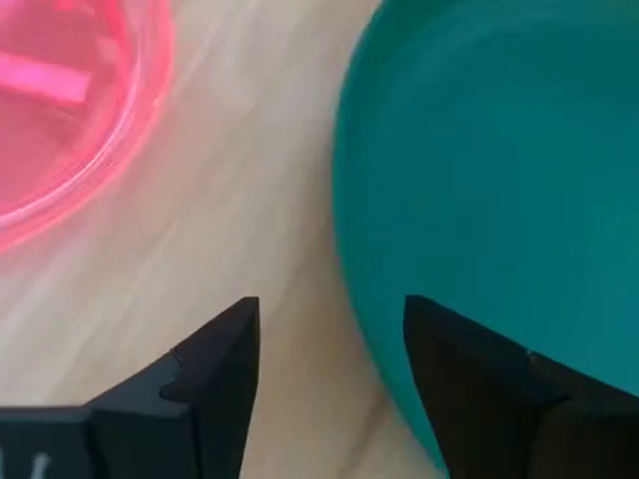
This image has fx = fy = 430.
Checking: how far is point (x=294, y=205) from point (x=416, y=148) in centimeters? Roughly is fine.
Approximately 5 cm.
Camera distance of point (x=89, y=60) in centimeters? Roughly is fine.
Close to 16 cm.
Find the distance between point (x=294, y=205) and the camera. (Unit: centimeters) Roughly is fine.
Looks like 16 cm.
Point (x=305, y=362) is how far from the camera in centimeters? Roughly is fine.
That's 15 cm.
